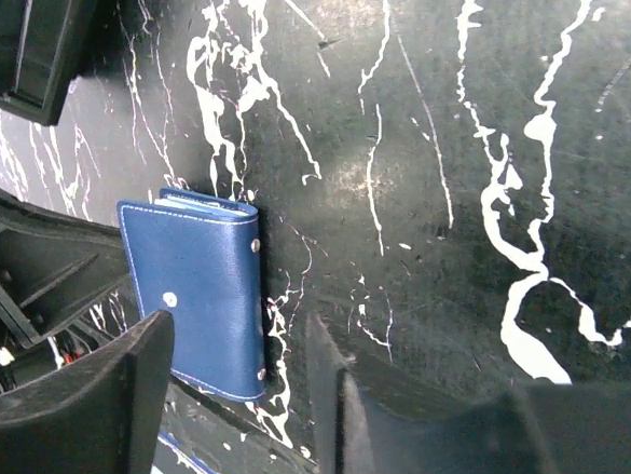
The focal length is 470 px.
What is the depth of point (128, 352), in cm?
11.0
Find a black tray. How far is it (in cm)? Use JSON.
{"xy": [3, 50], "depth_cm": 28.0}
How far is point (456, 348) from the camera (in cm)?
16.7
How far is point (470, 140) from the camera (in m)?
0.140
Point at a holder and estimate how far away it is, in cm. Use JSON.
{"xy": [201, 292], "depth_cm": 23.3}
